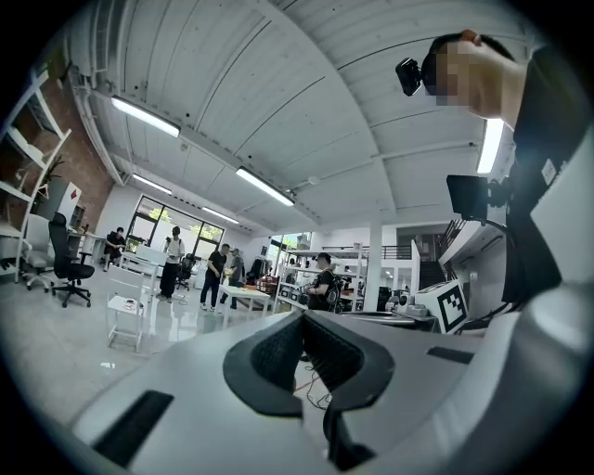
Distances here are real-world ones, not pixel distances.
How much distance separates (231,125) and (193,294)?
421.4 cm

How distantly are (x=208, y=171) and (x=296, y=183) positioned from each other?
187.5cm

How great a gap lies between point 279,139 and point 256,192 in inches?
62.22

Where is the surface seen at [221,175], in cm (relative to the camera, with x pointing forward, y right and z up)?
(258.4, -162.7, 134.1)

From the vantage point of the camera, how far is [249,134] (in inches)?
63.23

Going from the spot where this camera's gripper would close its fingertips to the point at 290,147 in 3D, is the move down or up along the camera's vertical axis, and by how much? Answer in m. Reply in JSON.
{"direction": "up", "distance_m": 1.353}

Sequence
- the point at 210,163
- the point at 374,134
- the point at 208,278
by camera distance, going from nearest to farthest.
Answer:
the point at 374,134
the point at 210,163
the point at 208,278

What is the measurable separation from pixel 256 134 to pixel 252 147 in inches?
10.50

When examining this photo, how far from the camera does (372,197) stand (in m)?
2.443

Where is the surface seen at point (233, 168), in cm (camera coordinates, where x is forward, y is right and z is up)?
(202.3, -106.5, 116.1)

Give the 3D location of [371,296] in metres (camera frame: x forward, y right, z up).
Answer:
(2.344, 1.361, -1.068)

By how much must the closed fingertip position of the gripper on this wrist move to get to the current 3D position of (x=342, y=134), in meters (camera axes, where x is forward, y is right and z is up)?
(1.308, 0.512, 1.326)

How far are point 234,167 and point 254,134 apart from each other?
66.9 centimetres

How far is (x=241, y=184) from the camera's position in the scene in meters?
2.796

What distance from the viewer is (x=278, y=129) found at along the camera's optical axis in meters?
1.503

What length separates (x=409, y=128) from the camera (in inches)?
41.51

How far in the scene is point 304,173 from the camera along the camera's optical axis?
7.324ft

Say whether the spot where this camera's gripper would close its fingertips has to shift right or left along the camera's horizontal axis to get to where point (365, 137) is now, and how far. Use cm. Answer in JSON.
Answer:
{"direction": "right", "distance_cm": 71.1}

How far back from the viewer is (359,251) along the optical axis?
2.275 m

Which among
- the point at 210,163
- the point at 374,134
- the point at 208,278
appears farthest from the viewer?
the point at 208,278

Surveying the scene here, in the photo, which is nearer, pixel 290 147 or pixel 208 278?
pixel 290 147

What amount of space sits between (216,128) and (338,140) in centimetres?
168.8

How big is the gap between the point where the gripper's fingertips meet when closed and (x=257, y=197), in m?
3.430

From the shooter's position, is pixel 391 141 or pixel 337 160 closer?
pixel 391 141

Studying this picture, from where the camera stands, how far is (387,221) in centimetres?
260.4

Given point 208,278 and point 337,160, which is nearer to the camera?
point 337,160

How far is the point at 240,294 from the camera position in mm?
2048
